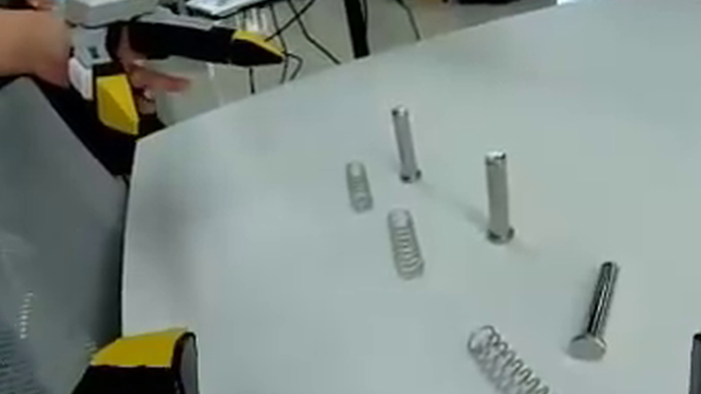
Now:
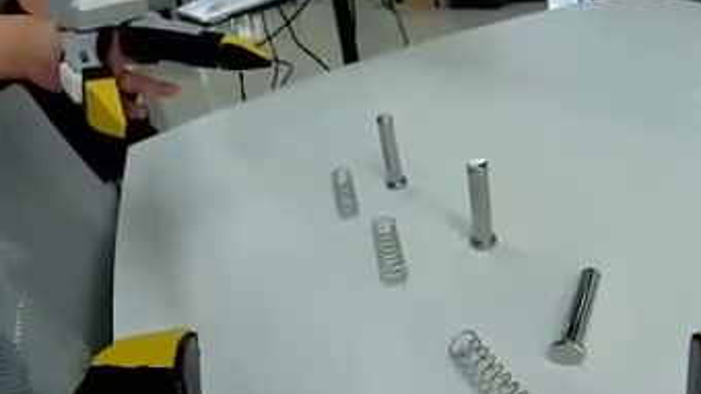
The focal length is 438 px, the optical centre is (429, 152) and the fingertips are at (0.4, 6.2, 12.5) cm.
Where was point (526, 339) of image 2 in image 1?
[546, 334]
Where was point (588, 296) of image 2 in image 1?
[607, 290]
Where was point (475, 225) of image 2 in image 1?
[492, 219]
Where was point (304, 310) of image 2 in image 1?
[317, 305]
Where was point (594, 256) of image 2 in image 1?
[610, 250]
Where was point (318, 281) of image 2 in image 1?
[332, 275]
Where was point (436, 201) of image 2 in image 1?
[452, 194]
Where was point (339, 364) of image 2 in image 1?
[354, 360]
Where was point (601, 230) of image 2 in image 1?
[616, 224]
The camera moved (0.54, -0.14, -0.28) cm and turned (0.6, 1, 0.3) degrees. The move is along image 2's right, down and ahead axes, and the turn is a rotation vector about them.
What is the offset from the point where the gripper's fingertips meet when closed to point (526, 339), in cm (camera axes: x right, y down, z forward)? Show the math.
In image 1: (546, 334)
Lens distortion: too large to triangulate
Depth ~ 19.9 cm
Right of the camera ~ 4.8 cm
Down from the camera ~ 9.3 cm
Offset = (right, down, depth) - fingertips = (4.8, 9.3, 19.9) - (0.4, 6.2, 12.5) = (4.4, 3.1, 7.4) cm
Would closing now pinch that exact spot? no
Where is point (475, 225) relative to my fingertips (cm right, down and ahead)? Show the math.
In image 1: (492, 219)
Lens distortion: small
Corrected for the turn = (492, 219) rotated by (-0.6, -1, -0.3) degrees = (485, 223)
Parallax in x = 485 - 475 = 10 px
Pixels from centre = 485 - 429 = 56 px
Depth = (focal length * move right - pixels from centre * move ahead) / parallax = (438 * 0.54 - 56 * (-0.28)) / 10 = (236.52 - (-15.68)) / 10 = 252.2 / 10 = 25.2 cm
Right of the camera = (x - centre x) * depth / focal length = (475 - 429) * 25.2 / 438 = 2.6 cm
Down from the camera = (y - centre y) * depth / focal length = (225 - 152) * 25.2 / 438 = 4.2 cm
Offset = (right, down, depth) - fingertips = (2.6, 4.2, 25.2) - (0.4, 6.2, 12.5) = (2.2, -2.0, 12.7) cm
Would closing now pinch that exact spot? no
